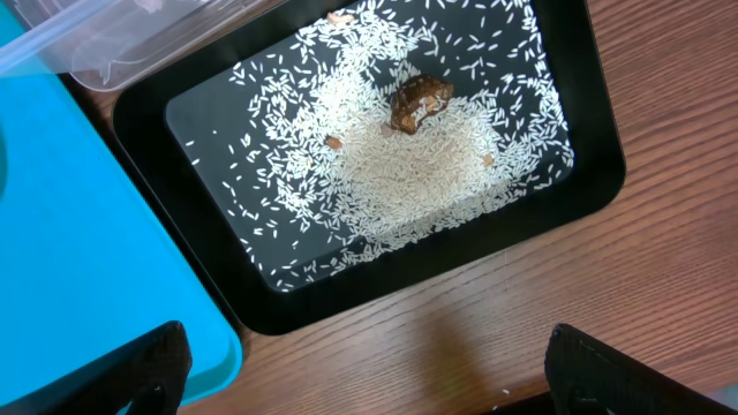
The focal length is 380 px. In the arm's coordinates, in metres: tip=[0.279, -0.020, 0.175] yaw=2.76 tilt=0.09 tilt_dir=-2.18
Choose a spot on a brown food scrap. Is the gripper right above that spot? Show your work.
Brown food scrap: pixel (427, 90)
Spot straight below the gripper: (362, 169)
Gap right in the picture ≈ 0.039 m
Gap up in the picture ≈ 0.054 m
Picture right, in the arm's axes = (cos(yaw), sin(yaw)) = (cos(2.76), sin(2.76)) = (-0.928, 0.372)
Picture up, in the arm's axes = (-sin(yaw), cos(yaw)) = (-0.372, -0.928)
Move = gap right · picture right + gap up · picture up = 0.039 · (-0.928, 0.372) + 0.054 · (-0.372, -0.928) = (-0.056, -0.036) m
Target = tip + move = (0.279, -0.020) + (-0.056, -0.036) = (0.223, -0.056) m
Distance to move = √((-0.056)² + (-0.036)²) = 0.067 m
Lined up (within 0.02 m)? 0.067 ≥ 0.02, so no
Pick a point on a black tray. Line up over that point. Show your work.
Black tray: pixel (272, 311)
Spot straight below the gripper: (362, 169)
Gap right in the picture ≈ -0.070 m
Gap up in the picture ≈ -0.109 m
Picture right, in the arm's axes = (cos(yaw), sin(yaw)) = (cos(2.76), sin(2.76)) = (-0.928, 0.372)
Picture up, in the arm's axes = (-sin(yaw), cos(yaw)) = (-0.372, -0.928)
Move = gap right · picture right + gap up · picture up = -0.070 · (-0.928, 0.372) + (-0.109) · (-0.372, -0.928) = (0.106, 0.075) m
Target = tip + move = (0.279, -0.020) + (0.106, 0.075) = (0.385, 0.055) m
Distance to move = √(0.106² + 0.075²) = 0.130 m
Already lined up (within 0.02 m)? 0.130 ≥ 0.02, so no
